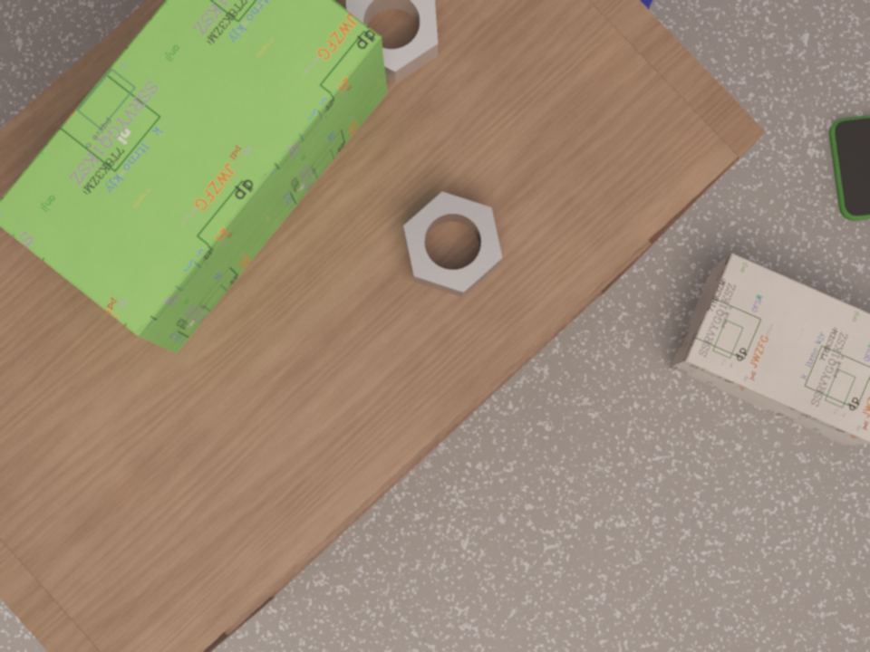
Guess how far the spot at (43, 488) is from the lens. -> Around 52.8 cm
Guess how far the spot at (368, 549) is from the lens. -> Around 95.7 cm
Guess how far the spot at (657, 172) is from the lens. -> Around 54.0 cm
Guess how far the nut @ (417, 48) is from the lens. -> Around 52.7 cm
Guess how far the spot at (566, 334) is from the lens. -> Around 97.2 cm
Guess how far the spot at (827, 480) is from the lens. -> Around 96.3 cm
